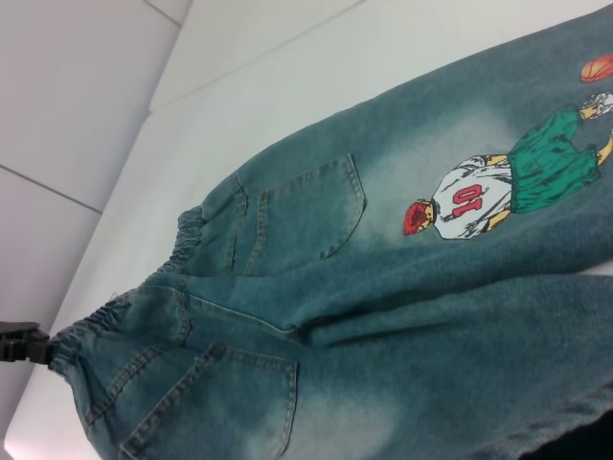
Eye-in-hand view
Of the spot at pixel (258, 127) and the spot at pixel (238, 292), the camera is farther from the spot at pixel (258, 127).
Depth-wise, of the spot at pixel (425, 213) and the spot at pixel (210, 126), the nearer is the spot at pixel (425, 213).
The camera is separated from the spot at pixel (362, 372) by 37 centimetres.
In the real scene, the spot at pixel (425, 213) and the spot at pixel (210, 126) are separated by 46 centimetres, point to point.
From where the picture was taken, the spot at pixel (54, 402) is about 81 centimetres away.
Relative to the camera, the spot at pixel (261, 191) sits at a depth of 58 centimetres.
